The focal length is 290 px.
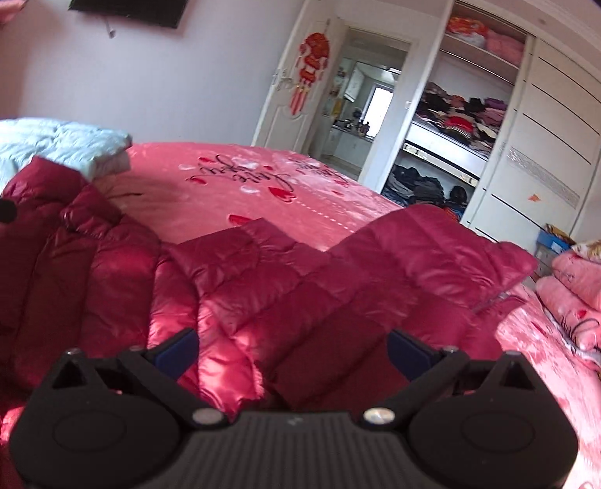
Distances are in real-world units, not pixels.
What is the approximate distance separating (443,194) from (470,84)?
1043 millimetres

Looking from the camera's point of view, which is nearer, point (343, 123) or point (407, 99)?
point (407, 99)

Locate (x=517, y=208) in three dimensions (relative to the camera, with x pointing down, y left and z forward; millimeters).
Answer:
(-296, -1612, 1710)

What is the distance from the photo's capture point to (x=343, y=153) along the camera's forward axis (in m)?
3.93

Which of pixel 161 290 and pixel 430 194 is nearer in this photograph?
pixel 161 290

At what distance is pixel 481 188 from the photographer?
1.83 m

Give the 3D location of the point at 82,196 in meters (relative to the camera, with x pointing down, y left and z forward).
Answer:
(-0.055, 0.229, 0.242)

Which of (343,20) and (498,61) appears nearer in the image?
(498,61)

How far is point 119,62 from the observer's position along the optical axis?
1.08 metres

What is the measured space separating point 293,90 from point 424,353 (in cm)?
265.1

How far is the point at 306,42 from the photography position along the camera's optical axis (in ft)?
6.88

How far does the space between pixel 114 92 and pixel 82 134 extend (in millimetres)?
1286

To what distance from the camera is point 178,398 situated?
5.8 centimetres

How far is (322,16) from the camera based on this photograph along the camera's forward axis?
2021 millimetres

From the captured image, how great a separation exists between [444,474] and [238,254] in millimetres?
247

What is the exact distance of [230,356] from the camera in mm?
186

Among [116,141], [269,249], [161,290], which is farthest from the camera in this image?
[116,141]

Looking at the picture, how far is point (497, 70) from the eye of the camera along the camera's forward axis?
163.8cm

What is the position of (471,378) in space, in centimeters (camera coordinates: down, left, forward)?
(4.1, -5.4, 7.2)

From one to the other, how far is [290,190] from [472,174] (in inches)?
69.97

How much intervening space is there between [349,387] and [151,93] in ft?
5.89

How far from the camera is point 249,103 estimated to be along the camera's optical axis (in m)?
2.10

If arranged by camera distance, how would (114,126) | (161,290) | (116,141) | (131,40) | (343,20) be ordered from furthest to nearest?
1. (343,20)
2. (114,126)
3. (131,40)
4. (116,141)
5. (161,290)
